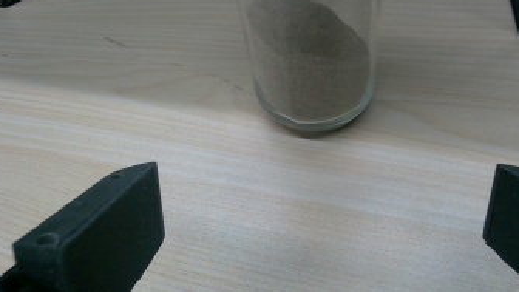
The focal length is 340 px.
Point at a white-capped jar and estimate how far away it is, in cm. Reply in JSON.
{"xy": [309, 50], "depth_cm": 15.6}
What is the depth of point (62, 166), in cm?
19.5
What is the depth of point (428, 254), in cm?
14.3
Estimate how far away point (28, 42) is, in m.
0.298
